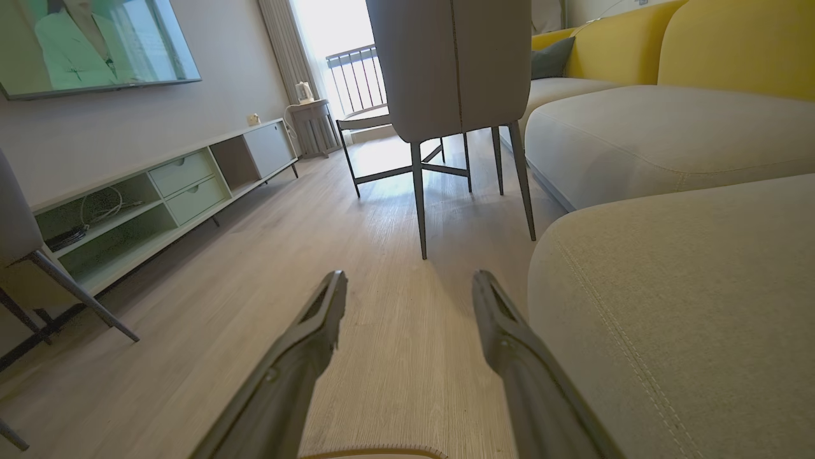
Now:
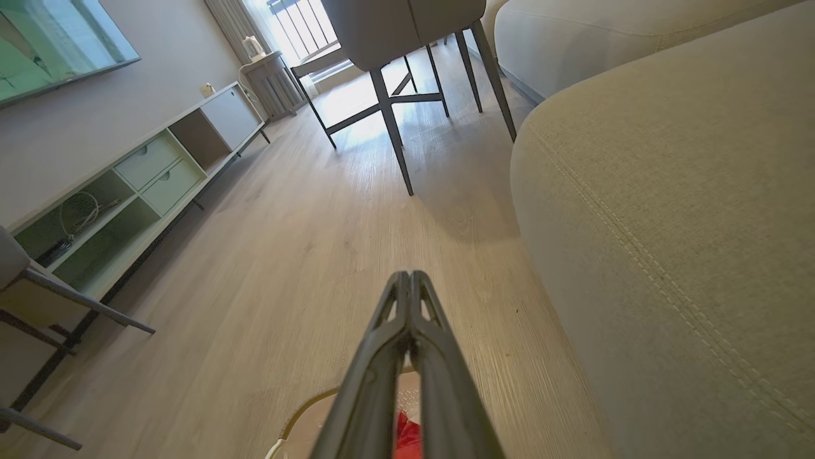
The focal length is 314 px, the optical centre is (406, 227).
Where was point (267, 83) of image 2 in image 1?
[309, 124]
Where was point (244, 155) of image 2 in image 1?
[271, 183]
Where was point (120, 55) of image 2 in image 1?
[182, 73]
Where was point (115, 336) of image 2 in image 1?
[97, 334]
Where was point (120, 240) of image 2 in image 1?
[131, 239]
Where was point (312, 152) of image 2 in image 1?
[336, 195]
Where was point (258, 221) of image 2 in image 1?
[268, 251]
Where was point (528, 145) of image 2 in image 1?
[553, 252]
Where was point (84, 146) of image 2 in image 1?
[127, 145]
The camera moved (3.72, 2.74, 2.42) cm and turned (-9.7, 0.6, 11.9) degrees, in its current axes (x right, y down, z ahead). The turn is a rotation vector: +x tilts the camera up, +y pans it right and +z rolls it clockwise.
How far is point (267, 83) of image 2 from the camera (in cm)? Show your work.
Match in image 1: (309, 124)
Lens distortion: small
Without the rotation = (309, 124) rotated by (9.7, -0.6, -11.9) degrees = (272, 86)
Disparity in x = 272 - 267 = 5 px, too small to triangulate
Depth ~ 321.0 cm
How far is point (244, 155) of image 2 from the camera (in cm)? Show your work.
Match in image 1: (271, 183)
Lens distortion: small
Without the rotation = (271, 183) rotated by (9.7, -0.6, -11.9) degrees = (251, 158)
Disparity in x = 251 - 244 = 7 px, too small to triangulate
Depth ~ 278.9 cm
